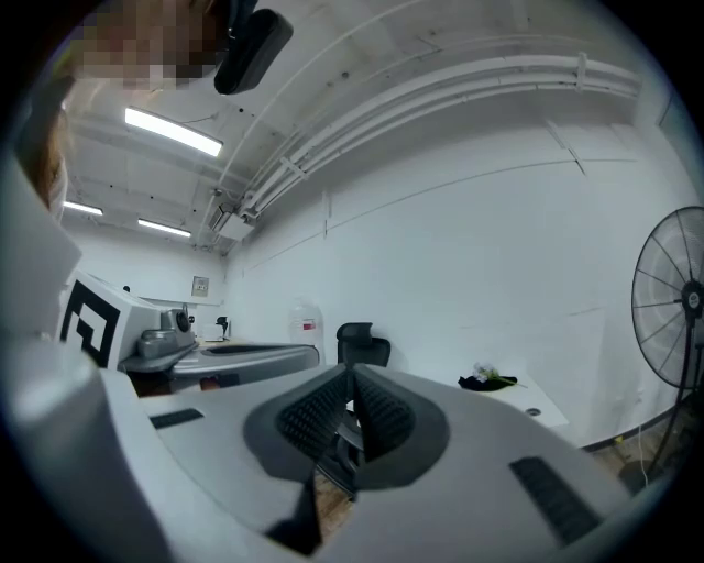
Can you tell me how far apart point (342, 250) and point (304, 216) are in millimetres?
948

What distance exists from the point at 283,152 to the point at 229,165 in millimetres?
712

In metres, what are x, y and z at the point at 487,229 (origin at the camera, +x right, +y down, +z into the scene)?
(0.913, -0.344, 0.908)

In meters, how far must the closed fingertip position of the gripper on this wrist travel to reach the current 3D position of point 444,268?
1.16

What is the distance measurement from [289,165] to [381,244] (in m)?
1.28

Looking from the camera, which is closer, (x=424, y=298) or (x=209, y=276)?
(x=424, y=298)

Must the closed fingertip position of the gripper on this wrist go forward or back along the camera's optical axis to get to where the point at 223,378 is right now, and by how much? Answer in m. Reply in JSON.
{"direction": "back", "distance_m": 0.028}

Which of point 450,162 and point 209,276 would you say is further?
point 209,276

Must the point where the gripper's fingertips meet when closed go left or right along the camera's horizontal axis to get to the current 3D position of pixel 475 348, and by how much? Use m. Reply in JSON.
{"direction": "right", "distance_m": 0.788}

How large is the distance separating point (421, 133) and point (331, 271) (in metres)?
1.72

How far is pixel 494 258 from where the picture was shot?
0.87m

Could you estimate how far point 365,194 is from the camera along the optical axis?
157.3 cm

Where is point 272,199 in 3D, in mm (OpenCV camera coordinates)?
(-1114, -1116, 2022)

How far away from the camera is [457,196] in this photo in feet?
3.45

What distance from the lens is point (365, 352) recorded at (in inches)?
47.19

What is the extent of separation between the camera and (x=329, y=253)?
172.1 cm

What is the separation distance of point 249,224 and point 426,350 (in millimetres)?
3293

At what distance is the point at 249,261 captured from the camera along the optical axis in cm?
306.9

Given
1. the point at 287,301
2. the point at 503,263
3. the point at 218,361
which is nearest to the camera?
the point at 218,361

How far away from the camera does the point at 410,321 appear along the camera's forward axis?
114.5 centimetres

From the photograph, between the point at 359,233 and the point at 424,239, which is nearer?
the point at 424,239

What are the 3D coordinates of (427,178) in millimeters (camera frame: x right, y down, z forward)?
(636, -866, 1209)

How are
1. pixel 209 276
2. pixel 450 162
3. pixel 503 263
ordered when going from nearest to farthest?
pixel 503 263 < pixel 450 162 < pixel 209 276

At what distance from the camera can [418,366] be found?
1055 millimetres

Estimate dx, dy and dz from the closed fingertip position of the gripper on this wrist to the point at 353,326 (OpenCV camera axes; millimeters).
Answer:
(14, 310, 1167)

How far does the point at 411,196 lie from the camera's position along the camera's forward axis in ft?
4.18

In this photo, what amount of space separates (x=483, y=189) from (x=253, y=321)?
345.7 centimetres
